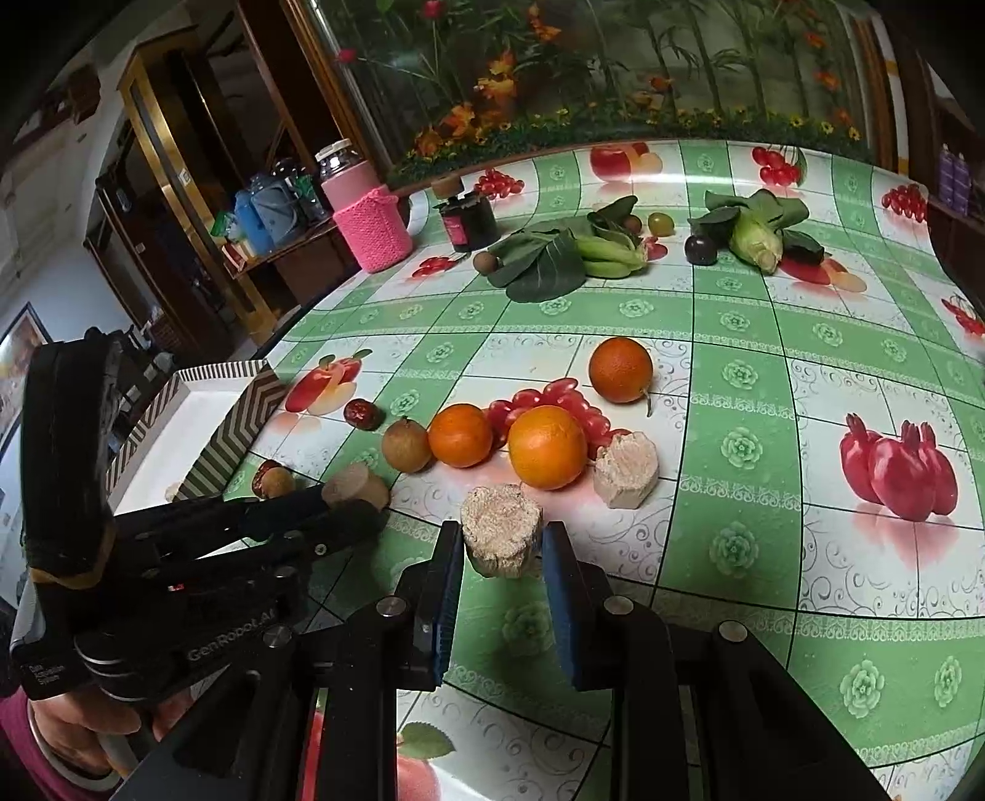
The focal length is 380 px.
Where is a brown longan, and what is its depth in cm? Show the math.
Pixel: (407, 445)
Edges: (393, 423), (421, 471)
Apparent size = sqrt((421 - 393)^2 + (471 - 423)^2) = 56 px
Actual size ≈ 2.8 cm
Depth = focal length * actual size / apparent size = 380 * 2.8 / 56 = 19.0 cm
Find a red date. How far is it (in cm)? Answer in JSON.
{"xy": [361, 414], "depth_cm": 22.3}
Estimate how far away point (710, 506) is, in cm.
13.4
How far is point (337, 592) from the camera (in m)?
0.161
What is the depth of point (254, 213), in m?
1.209
